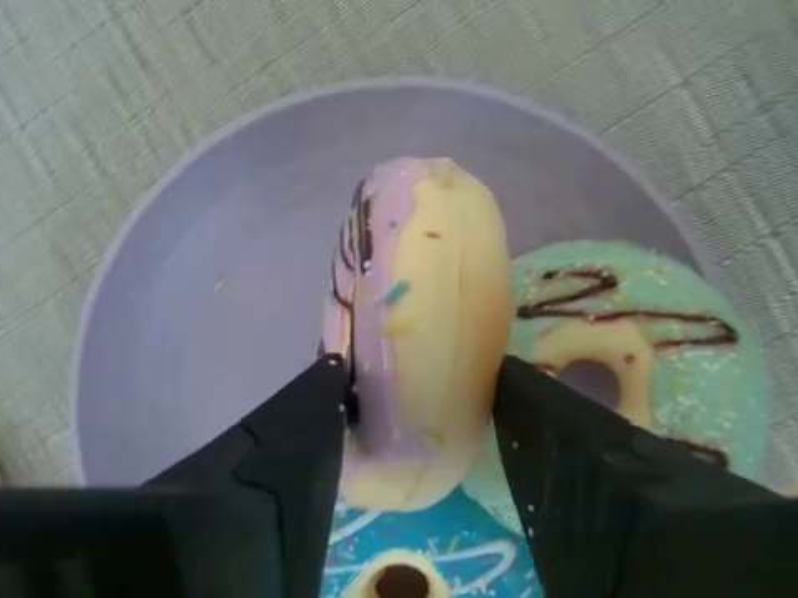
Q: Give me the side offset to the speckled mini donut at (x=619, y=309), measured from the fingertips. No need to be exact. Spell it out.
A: right five centimetres
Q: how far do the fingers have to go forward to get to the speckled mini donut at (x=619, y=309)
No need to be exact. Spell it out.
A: three centimetres
